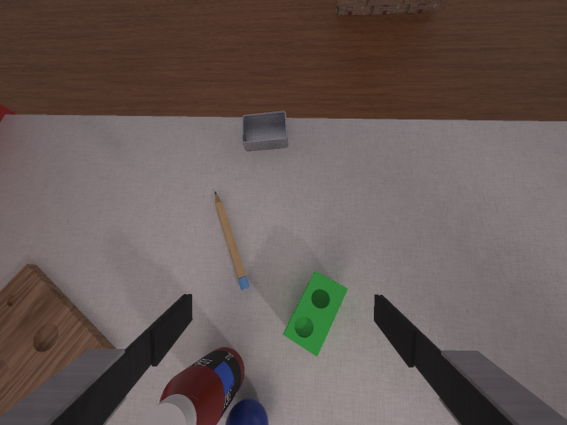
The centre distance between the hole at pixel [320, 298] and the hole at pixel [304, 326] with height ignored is 2.9 cm.
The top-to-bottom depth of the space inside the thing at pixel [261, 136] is 1.9 cm.
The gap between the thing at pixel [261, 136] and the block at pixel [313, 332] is 18.2 cm.
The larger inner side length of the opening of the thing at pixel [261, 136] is 6.1 cm.
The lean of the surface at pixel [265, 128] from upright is 90°.
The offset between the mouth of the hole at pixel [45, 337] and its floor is 0.8 cm.
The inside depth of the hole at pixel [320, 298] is 1.2 cm.
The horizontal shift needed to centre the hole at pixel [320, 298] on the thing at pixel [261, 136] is 23.7 cm.
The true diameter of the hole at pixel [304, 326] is 1.7 cm.
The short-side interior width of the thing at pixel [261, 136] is 4.6 cm.
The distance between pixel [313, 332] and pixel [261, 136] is 26.6 cm.
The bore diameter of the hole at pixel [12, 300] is 1.3 cm.
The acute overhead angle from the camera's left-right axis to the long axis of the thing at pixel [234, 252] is 69°.
